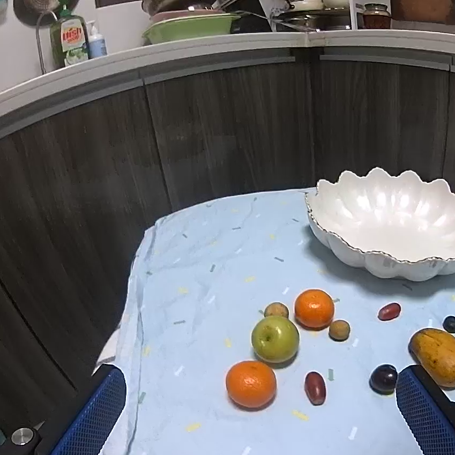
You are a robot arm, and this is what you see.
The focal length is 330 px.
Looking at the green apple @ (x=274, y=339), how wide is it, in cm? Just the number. 4.8
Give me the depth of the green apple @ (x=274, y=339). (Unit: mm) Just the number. 314
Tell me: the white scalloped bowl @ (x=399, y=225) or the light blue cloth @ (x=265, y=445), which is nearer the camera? light blue cloth
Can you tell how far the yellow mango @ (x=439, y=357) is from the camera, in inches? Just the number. 10.8
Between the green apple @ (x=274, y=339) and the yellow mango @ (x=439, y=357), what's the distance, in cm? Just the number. 16.4
